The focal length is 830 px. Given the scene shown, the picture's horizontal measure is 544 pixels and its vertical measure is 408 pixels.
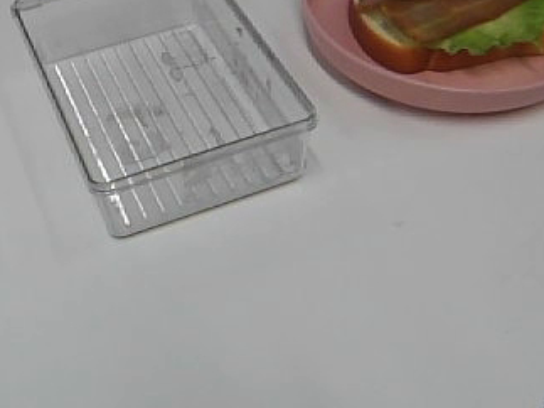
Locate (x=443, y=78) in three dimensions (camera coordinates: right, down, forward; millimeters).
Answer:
(111, -81, 552)

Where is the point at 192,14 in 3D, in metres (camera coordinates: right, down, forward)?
(-0.057, -0.135, 0.596)

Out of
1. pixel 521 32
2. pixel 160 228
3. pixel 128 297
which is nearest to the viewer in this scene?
pixel 128 297

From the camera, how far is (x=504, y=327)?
0.425 meters

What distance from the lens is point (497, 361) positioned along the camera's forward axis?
1.349 feet

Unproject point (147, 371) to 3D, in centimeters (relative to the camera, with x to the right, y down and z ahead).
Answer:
(-6.2, 8.3, 40.6)

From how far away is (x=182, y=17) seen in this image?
1.960ft

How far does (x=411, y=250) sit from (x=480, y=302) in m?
0.047

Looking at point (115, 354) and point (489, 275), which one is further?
point (489, 275)

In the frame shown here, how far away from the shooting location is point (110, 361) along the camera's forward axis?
410 millimetres

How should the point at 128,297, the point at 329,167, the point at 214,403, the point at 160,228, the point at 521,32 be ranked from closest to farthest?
the point at 214,403 < the point at 128,297 < the point at 160,228 < the point at 329,167 < the point at 521,32

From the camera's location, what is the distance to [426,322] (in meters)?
0.427

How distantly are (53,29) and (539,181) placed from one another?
0.327 m

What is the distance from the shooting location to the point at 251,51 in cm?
52.3

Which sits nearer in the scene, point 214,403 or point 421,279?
point 214,403

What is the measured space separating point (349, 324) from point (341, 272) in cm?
3.5

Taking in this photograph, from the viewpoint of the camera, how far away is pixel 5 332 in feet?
1.381

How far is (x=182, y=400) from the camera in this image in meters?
0.395

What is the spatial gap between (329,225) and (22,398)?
0.191m

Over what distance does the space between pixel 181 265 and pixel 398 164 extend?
5.82 inches

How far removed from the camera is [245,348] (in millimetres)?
416

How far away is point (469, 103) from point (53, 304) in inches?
10.80

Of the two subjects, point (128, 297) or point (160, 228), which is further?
point (160, 228)
